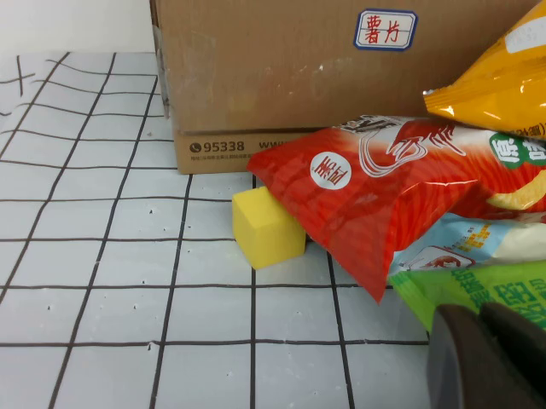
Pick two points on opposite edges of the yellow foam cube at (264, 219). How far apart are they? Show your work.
True span ≈ 5.0 cm
Edges: (254, 188), (278, 262)
Apparent span = sqrt((278 - 254)^2 + (262 - 188)^2) = 78 px
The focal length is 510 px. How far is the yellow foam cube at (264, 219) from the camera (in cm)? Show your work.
Distance = focal length * true span / apparent span = 510 * 5.0 / 78 = 32.7 cm
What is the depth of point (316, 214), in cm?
27.2
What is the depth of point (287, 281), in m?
0.322
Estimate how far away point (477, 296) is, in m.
0.259
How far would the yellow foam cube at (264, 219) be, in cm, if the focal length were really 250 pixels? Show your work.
Distance = focal length * true span / apparent span = 250 * 5.0 / 78 = 16.0 cm
